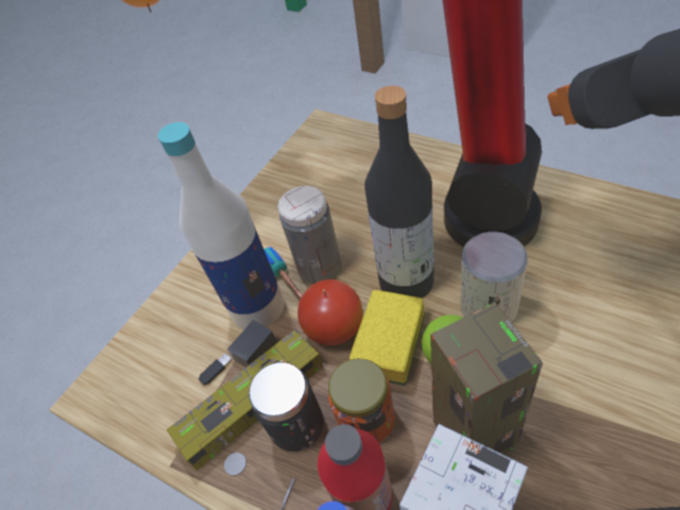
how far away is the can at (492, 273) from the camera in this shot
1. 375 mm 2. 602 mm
2
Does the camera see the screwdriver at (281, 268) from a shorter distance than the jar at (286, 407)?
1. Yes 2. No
2
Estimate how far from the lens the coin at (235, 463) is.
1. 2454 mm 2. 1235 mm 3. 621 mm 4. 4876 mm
3
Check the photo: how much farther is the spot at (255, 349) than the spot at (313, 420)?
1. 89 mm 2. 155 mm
1
